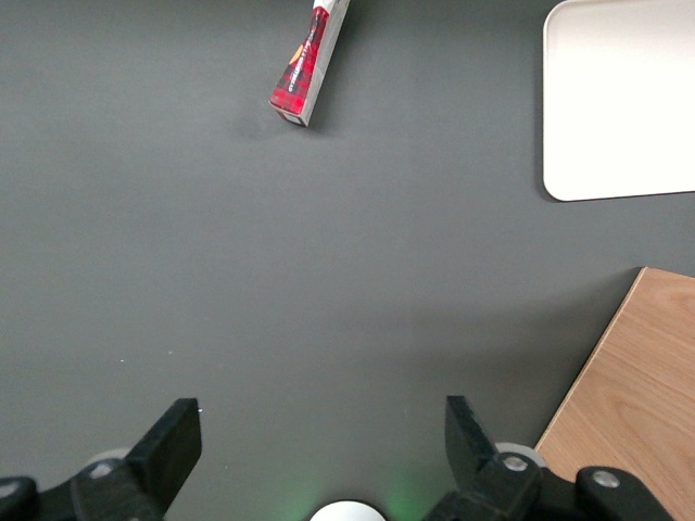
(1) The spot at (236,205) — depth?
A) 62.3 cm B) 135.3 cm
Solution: A) 62.3 cm
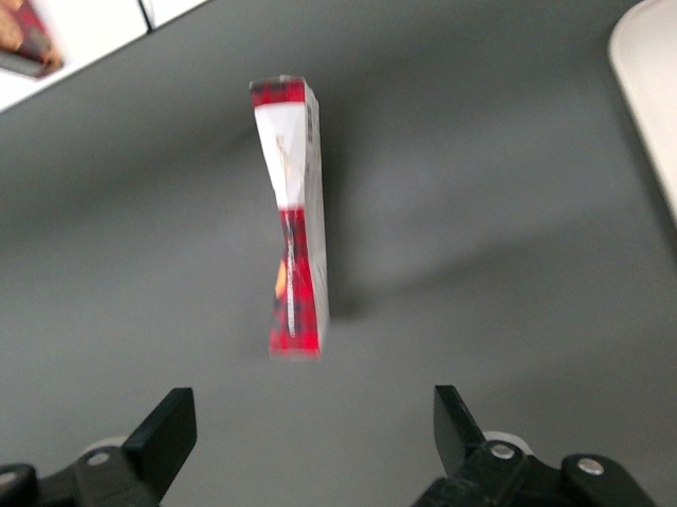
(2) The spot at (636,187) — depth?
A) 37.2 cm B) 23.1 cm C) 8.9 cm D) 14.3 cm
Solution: A) 37.2 cm
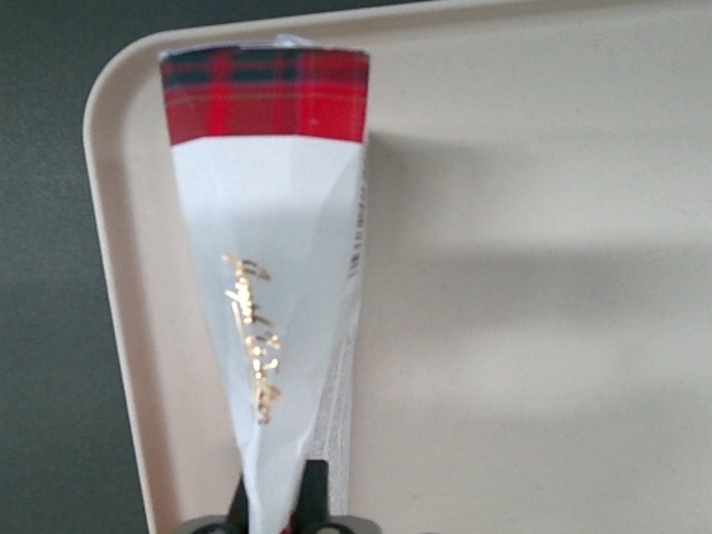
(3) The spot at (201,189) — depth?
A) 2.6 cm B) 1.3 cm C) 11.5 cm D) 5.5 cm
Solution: C) 11.5 cm
